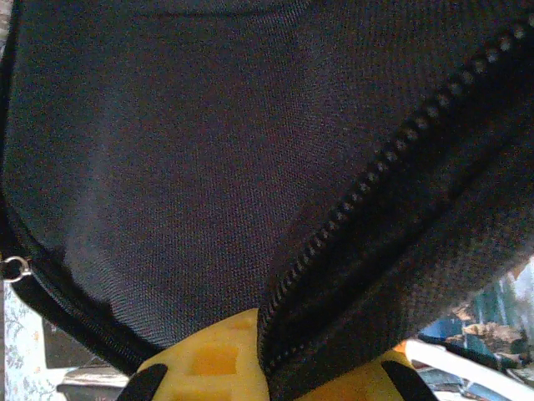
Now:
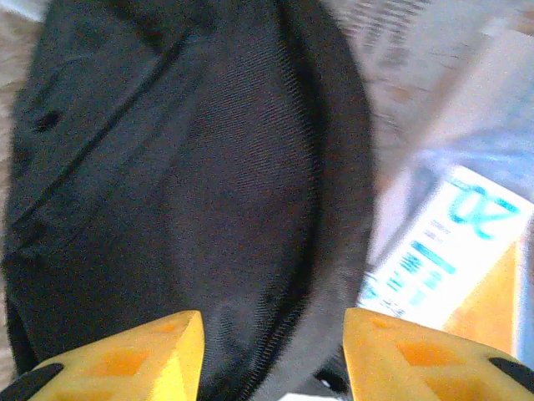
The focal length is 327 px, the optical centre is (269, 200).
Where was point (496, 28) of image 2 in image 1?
out of view
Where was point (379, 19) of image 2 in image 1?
out of view
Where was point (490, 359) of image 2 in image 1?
on the gripper
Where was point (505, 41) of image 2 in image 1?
out of view
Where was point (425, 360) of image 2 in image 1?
on the gripper
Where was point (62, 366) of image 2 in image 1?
on the gripper
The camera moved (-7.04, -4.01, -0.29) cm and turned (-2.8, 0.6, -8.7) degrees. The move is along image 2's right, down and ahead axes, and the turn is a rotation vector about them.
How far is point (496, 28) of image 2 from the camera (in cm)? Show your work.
Same point in image 1: out of view, so can't triangulate
Depth ≈ 20.7 cm
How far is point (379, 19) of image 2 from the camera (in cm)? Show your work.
Same point in image 1: out of view, so can't triangulate
Depth ≈ 25.0 cm
